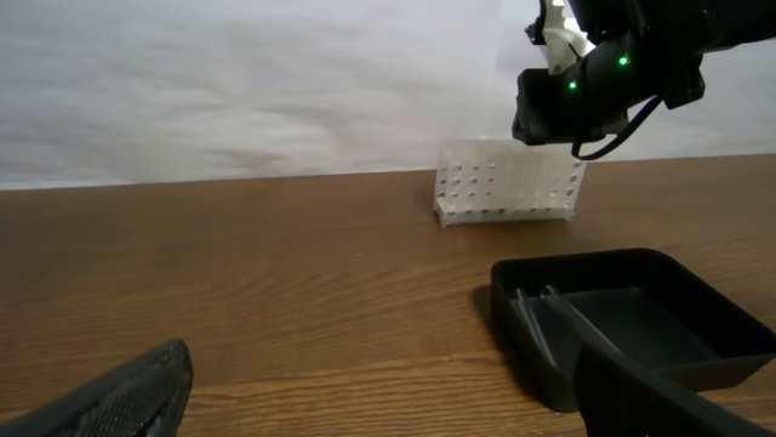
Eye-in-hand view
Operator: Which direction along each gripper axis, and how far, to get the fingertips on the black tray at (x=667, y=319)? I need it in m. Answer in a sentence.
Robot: In the end effector's own frame, reaching the black tray at (x=667, y=319) takes a move of 0.256 metres right, 0.165 metres down and 0.214 metres forward.
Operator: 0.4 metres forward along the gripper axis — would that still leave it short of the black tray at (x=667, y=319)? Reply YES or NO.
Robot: NO
